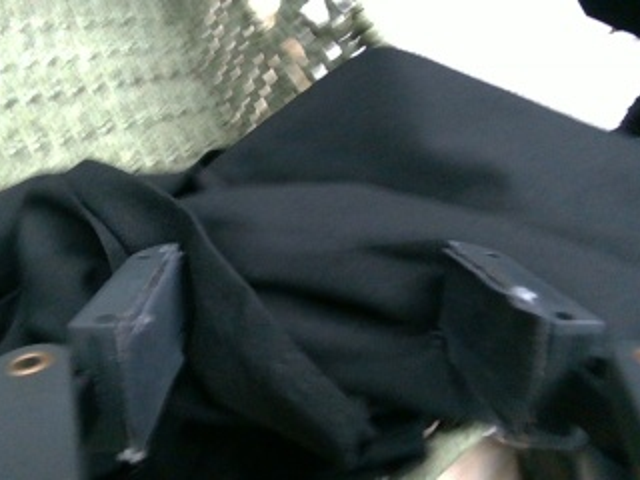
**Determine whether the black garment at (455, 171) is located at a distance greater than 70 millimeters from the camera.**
Yes.

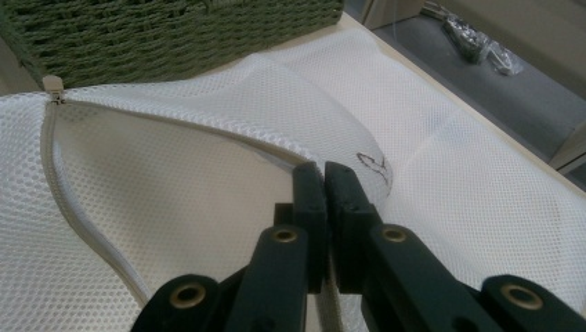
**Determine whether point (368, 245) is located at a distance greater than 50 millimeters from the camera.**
Yes.

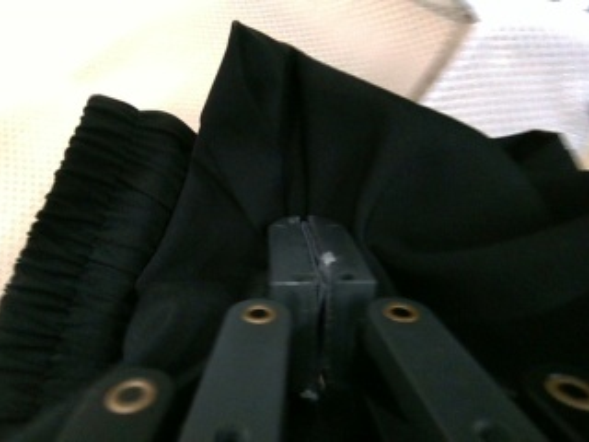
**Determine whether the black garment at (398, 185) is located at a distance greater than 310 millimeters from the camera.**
No.

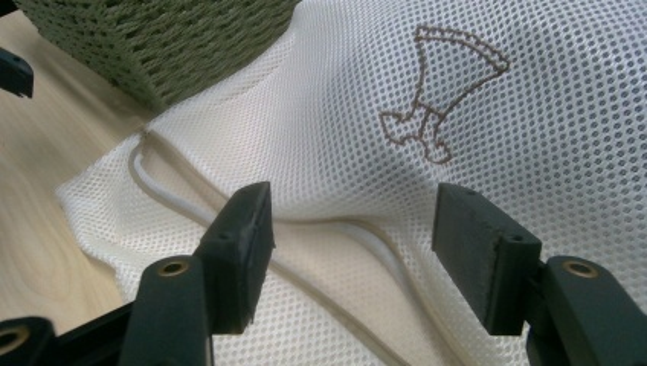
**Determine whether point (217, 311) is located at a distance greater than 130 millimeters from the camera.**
No.

